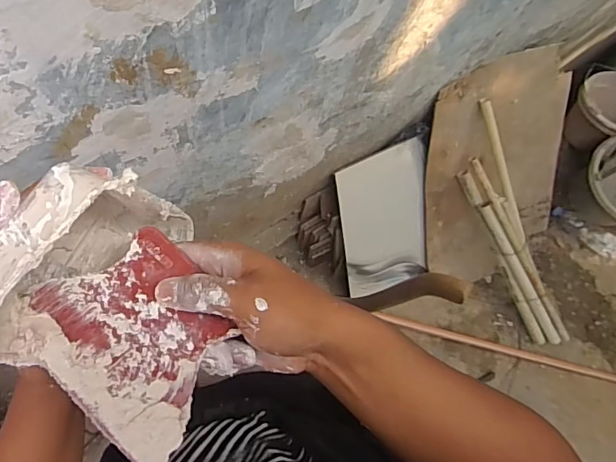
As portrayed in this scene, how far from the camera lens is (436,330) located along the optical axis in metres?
1.610

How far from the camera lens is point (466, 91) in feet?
3.901

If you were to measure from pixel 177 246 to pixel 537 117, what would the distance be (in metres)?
1.344

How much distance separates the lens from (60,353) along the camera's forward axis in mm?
243

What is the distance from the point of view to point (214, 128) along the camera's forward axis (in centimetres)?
66.1

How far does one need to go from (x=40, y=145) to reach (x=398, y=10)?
1.675ft

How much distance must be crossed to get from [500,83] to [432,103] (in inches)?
8.64

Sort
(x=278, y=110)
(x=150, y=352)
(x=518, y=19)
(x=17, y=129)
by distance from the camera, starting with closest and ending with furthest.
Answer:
(x=150, y=352) < (x=17, y=129) < (x=278, y=110) < (x=518, y=19)

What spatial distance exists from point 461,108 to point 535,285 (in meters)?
0.602

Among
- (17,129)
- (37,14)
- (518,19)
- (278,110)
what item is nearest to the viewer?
(37,14)

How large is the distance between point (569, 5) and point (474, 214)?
559mm

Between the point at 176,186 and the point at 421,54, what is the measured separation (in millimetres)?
491

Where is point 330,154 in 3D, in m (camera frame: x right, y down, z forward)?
(0.043, -0.172, 1.087)

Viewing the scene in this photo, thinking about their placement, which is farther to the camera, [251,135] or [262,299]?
[251,135]

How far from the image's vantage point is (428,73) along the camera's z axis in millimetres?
997

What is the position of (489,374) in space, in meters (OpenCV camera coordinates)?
(0.546, 0.442, 1.608)

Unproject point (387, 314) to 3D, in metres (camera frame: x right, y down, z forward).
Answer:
(0.232, 0.255, 1.539)

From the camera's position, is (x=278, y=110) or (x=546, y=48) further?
(x=546, y=48)

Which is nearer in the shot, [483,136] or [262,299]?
[262,299]

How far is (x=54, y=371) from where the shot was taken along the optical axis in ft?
0.780

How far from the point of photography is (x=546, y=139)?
147.2 cm

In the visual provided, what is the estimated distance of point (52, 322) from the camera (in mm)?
250

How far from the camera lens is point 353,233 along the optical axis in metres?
1.333
